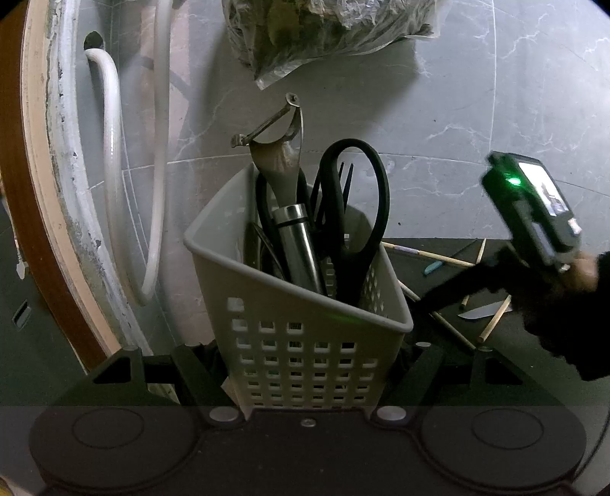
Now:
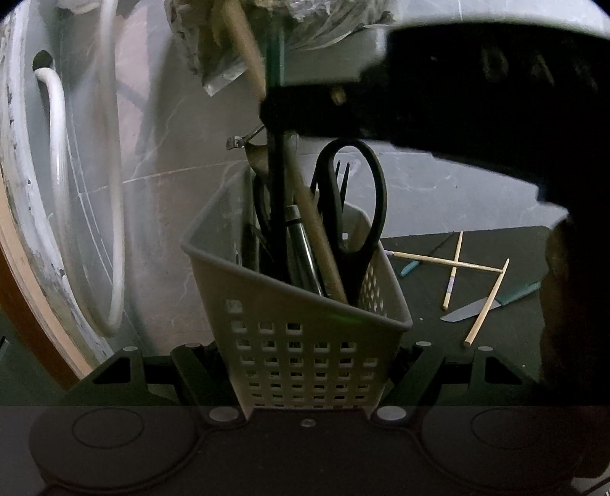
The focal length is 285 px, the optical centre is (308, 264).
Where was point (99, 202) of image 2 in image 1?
[141, 179]
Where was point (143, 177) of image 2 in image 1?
[187, 159]
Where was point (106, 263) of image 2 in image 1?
[141, 238]
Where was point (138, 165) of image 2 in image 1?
[182, 148]
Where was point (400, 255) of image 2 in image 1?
[426, 254]
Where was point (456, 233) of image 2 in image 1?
[480, 239]
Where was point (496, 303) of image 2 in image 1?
[512, 306]
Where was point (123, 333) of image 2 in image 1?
[151, 306]
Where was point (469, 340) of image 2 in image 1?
[482, 339]
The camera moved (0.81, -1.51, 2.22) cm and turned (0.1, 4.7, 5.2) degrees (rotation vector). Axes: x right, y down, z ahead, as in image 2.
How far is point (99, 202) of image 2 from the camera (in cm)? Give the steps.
Same point in image 1: (141, 179)
Lens distortion: too large to triangulate
Depth ≈ 35.1 cm
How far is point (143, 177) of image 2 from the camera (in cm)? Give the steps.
Same point in image 1: (187, 159)
Lens distortion: too large to triangulate
Depth ≈ 34.9 cm
